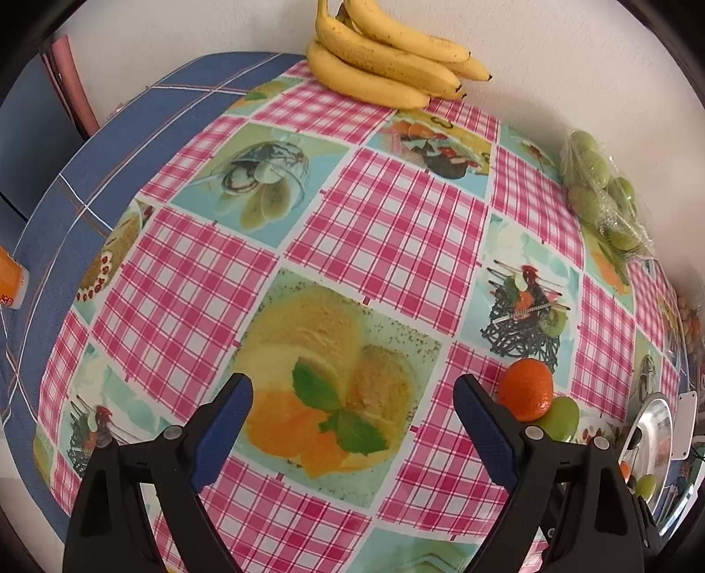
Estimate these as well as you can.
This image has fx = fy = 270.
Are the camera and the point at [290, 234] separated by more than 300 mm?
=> no
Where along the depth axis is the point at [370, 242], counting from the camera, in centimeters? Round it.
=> Roughly 18 cm.
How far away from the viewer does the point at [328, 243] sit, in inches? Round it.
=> 7 in from the camera.
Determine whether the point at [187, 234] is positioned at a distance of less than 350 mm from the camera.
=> yes
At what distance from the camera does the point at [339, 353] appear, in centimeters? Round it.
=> Depth: 15 cm.
